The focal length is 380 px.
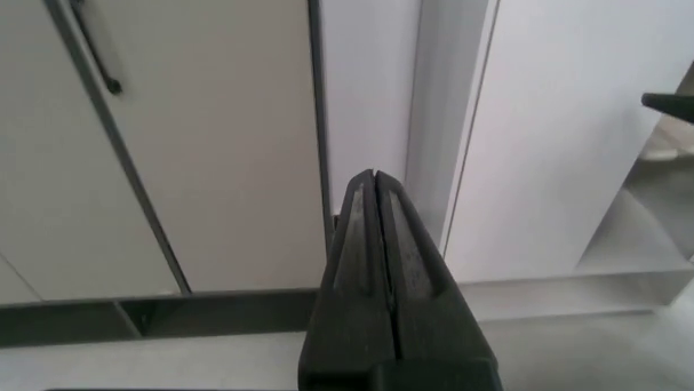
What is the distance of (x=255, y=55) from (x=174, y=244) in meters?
0.32

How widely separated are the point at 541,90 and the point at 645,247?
1.520 feet

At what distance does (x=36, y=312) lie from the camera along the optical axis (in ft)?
2.27

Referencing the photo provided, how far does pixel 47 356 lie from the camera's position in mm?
671

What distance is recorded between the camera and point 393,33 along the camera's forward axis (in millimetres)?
644

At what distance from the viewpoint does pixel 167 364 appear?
0.66 metres

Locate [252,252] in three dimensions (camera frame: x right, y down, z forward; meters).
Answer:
(-0.146, 0.087, 0.574)

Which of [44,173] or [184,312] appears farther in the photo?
[184,312]

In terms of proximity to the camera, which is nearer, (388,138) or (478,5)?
(478,5)

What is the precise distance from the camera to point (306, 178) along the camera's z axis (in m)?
0.50

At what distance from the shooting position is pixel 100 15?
1.220ft

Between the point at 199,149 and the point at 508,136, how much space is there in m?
0.39

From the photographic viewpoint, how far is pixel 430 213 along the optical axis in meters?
0.63

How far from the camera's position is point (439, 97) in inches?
21.68

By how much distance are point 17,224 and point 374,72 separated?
1.992 ft

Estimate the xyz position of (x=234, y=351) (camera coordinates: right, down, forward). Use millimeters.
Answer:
(-205, 286, 679)

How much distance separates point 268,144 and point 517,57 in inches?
11.97

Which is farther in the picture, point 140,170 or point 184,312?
point 184,312

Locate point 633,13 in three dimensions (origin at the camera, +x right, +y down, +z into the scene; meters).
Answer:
(0.299, -0.190, 0.390)

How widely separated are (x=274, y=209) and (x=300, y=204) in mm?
37

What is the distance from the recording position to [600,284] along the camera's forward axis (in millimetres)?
771
